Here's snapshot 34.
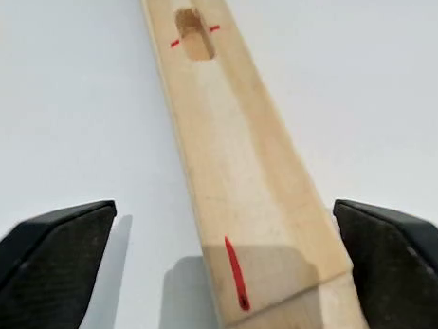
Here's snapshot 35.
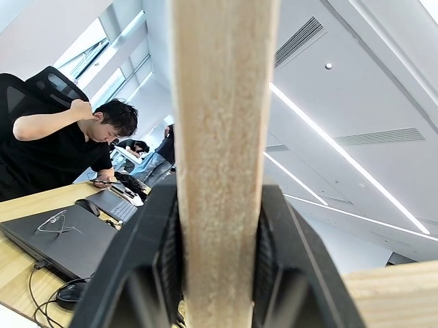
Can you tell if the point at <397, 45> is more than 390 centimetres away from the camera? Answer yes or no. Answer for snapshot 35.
no
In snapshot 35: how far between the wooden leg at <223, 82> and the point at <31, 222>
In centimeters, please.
Roughly 73.5 centimetres in a straight line.
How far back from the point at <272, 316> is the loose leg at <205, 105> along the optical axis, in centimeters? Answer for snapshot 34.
By about 3.8 centimetres.
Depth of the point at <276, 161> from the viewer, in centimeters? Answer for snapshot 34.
The camera is 9.0 centimetres from the point at <276, 161>.
